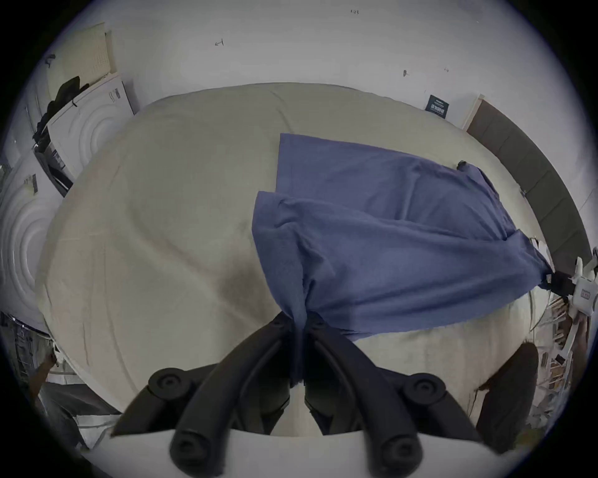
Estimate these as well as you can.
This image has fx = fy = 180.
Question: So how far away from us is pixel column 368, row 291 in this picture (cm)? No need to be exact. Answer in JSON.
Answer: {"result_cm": 16}

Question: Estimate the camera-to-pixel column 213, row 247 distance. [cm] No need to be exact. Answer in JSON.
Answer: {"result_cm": 19}

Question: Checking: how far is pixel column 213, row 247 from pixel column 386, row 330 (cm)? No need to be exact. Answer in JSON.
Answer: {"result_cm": 20}

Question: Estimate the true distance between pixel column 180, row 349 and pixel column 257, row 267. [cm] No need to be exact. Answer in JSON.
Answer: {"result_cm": 12}

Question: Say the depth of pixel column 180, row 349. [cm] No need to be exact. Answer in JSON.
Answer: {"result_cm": 13}

